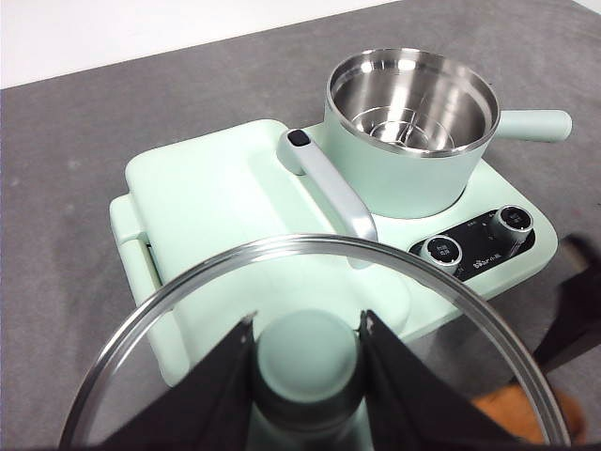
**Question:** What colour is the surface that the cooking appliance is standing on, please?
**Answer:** Dark grey.

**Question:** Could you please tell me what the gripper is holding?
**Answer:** A clear glass lid, by its knob.

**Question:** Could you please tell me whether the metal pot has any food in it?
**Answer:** No, it looks empty.

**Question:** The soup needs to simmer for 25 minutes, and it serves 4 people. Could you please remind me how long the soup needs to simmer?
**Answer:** 25 minutes.

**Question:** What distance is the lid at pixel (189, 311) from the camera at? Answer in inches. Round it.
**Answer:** 12 inches

